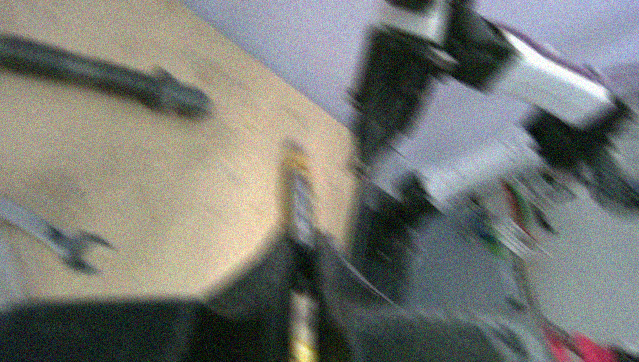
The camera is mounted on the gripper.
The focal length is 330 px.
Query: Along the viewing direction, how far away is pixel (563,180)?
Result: That's 0.897 metres.
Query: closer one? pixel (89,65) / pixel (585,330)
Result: Closer: pixel (89,65)
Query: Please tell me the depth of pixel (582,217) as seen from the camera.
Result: That's 2.581 metres.
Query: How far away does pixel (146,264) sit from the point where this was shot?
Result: About 0.413 metres.
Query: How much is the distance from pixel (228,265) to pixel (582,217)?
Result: approx 3.058 metres
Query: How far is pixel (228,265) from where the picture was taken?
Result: 0.478 metres or so.
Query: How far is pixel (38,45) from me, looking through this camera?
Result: 0.437 metres or so.
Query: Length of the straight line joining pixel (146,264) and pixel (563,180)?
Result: My estimate is 1.023 metres.
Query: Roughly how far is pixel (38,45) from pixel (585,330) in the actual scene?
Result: ~2.982 metres
